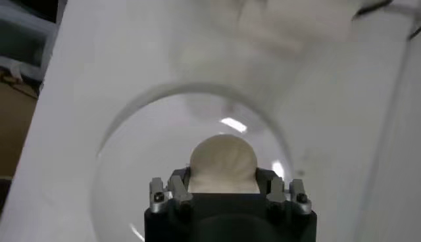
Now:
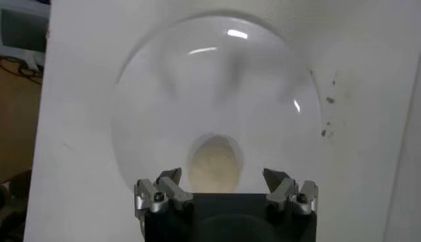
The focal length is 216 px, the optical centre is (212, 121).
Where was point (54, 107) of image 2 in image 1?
[38, 154]
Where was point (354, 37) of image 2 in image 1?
[326, 119]
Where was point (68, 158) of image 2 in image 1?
[43, 205]
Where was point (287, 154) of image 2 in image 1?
hidden
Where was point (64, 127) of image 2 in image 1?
[45, 174]
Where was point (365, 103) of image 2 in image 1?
[328, 178]
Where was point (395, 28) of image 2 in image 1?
[359, 116]
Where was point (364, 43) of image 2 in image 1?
[333, 125]
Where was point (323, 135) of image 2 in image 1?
hidden
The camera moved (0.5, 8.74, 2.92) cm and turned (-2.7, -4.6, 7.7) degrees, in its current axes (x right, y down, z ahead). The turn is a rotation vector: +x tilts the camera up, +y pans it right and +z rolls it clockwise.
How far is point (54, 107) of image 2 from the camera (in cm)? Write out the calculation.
Match in image 1: (38, 154)
Lens distortion: small
With the camera's turn undone = (38, 154) rotated by (2.7, 4.6, -7.7) degrees = (71, 162)
Disparity in y = 162 − 107 = 55 px
Pixels from centre = 162 − 121 = 41 px
Depth = (focal length × move down − pixels from centre × move ahead) ÷ disparity = (216 × 8.74 − 41 × 2.92) ÷ 55 = (1887.84 − 119.72) ÷ 55 = 1768.12 ÷ 55 = 32.1 cm
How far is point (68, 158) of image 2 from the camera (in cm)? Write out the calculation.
Match in image 1: (43, 205)
Lens distortion: small
With the camera's turn undone = (43, 205) rotated by (2.7, 4.6, -7.7) degrees = (83, 208)
Disparity in y = 208 − 158 = 50 px
Pixels from centre = 208 − 121 = 87 px
Depth = (focal length × move down − pixels from centre × move ahead) ÷ disparity = (216 × 8.74 − 87 × 2.92) ÷ 50 = (1887.84 − 254.04) ÷ 50 = 1633.8 ÷ 50 = 32.7 cm
